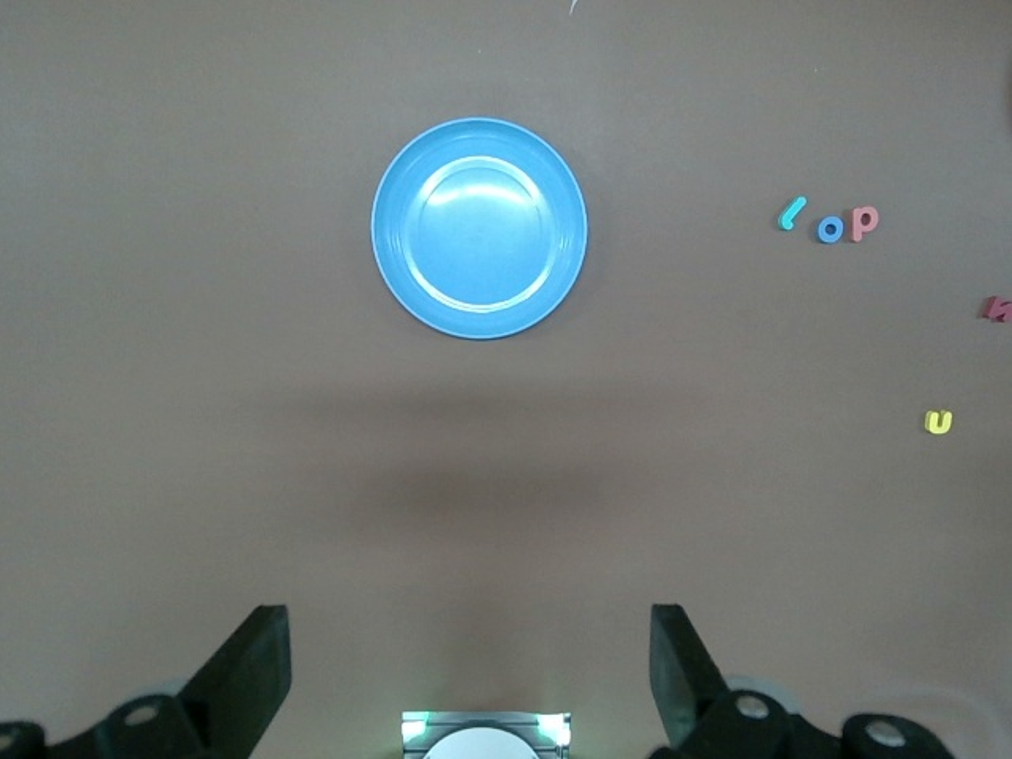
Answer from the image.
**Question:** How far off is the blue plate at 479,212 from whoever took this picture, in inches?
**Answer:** about 22.6 inches

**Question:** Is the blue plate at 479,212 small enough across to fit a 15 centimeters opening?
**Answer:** nope

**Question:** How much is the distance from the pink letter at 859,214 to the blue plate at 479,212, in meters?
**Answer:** about 0.368 meters

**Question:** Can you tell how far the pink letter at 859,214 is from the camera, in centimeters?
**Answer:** about 59.1 centimeters

